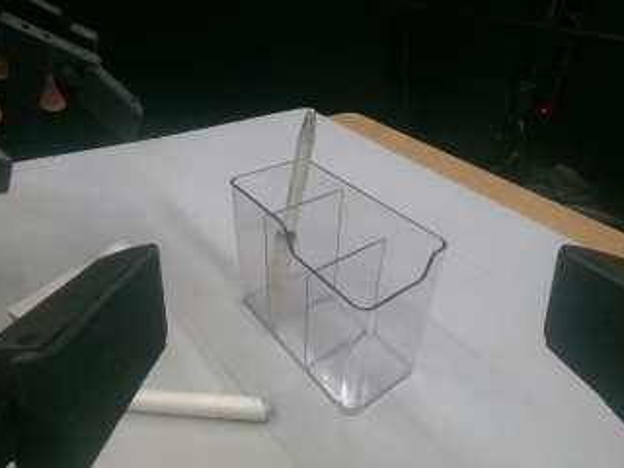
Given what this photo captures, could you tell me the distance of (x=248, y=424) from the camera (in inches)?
9.49

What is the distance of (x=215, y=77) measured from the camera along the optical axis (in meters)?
1.164

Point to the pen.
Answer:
[293, 195]

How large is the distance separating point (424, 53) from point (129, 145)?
1203 mm

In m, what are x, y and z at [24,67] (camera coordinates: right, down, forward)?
(-0.168, -0.098, 0.246)

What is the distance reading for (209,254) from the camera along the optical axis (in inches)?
14.48

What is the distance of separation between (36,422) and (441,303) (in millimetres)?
310

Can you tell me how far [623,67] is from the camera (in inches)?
61.18

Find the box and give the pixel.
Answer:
(340,293)

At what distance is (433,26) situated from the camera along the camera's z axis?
4.558ft

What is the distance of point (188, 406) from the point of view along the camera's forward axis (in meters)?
0.238

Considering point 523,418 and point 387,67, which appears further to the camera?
point 387,67

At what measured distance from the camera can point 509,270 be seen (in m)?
0.368

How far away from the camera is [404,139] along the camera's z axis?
66.0 cm

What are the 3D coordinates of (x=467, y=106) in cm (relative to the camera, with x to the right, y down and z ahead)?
(55.5, -45.7, 151.3)

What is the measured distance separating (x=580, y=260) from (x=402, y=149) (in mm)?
563

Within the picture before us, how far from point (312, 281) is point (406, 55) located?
1425 millimetres

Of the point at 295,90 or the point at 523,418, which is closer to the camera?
the point at 523,418

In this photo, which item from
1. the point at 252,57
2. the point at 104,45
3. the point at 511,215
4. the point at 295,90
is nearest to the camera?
the point at 511,215
